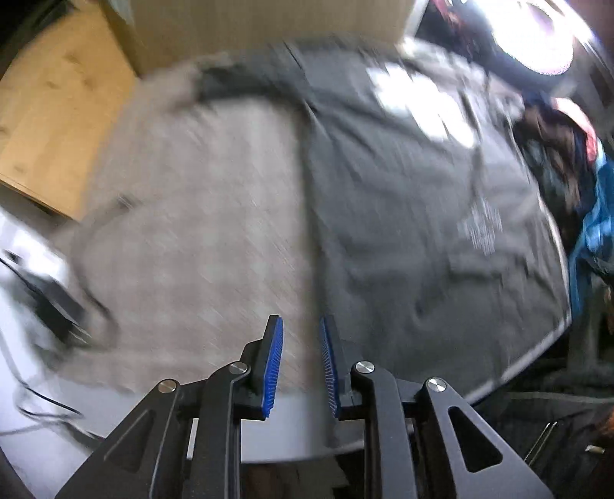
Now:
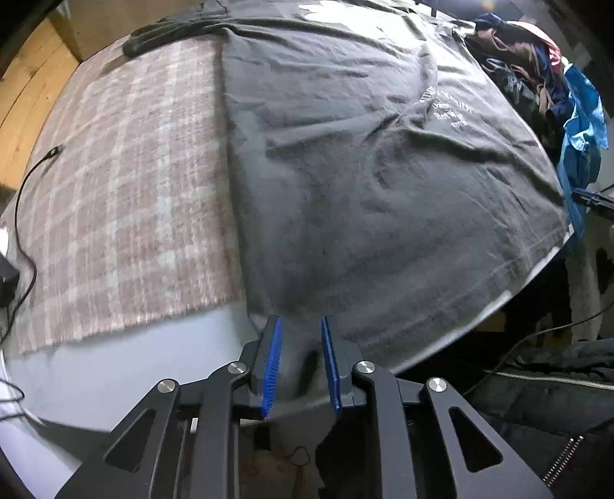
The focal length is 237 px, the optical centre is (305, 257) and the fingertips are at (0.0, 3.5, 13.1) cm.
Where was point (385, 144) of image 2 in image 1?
[431, 284]
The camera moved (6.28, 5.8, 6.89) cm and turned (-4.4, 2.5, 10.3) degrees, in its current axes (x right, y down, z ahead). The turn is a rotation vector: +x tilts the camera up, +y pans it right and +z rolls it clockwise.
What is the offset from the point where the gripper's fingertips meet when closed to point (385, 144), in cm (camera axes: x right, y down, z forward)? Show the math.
Match in image 1: (431, 284)
Lens distortion: too large to triangulate
Estimated depth ≈ 15.7 cm
Right of the camera ≈ 6.0 cm
Down from the camera ≈ -8.6 cm
From the fingertips = (right, down, depth) − fingertips = (6.0, -8.6, 15.7) − (0.0, 3.5, 13.1) = (6.0, -12.1, 2.6) cm
Between the fingers? no
